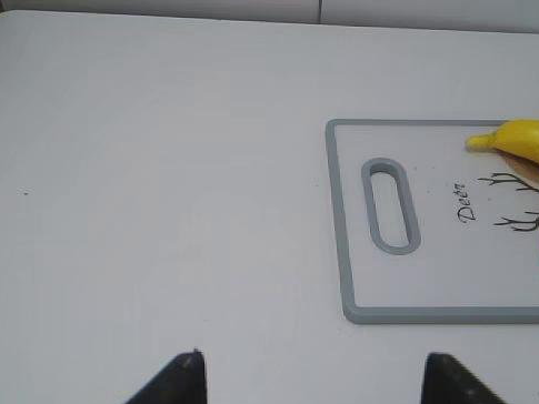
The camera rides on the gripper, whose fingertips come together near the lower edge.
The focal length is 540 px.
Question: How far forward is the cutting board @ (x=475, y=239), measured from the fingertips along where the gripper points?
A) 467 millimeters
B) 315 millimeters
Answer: B

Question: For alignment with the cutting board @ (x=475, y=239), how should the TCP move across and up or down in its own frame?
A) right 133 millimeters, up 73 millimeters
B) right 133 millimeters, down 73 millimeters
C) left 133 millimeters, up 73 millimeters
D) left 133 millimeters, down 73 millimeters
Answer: B

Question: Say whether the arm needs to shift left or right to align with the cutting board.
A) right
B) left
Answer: A

